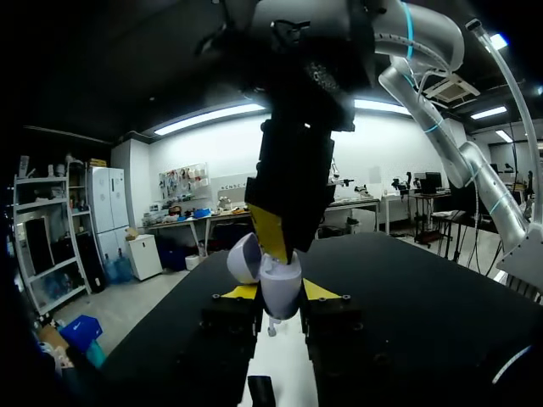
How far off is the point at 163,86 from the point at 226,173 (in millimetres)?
2225

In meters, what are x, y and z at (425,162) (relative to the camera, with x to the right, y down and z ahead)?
(3.192, -1.154, 2.982)

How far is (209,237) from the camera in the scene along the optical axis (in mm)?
2749

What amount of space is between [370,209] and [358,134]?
5.074ft

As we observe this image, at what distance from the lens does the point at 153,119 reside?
7.979 ft

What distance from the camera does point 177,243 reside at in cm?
284.5

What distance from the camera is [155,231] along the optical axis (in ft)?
9.205

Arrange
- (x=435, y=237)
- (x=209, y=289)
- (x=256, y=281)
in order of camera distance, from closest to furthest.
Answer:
1. (x=256, y=281)
2. (x=209, y=289)
3. (x=435, y=237)

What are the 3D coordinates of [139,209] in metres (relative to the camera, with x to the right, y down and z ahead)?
(-2.786, -0.086, 2.633)

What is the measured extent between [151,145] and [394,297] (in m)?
4.489

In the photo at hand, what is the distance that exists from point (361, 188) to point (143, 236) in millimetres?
3342

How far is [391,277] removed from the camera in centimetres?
31.7

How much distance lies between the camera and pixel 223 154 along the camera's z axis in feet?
9.862

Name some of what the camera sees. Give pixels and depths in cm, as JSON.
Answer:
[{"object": "earbud case", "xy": [278, 287], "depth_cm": 9.1}]

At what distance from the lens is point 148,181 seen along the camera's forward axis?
9.691ft

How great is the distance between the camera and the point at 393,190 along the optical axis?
9.555ft

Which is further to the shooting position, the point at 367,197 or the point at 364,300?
the point at 367,197

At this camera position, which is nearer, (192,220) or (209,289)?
(209,289)
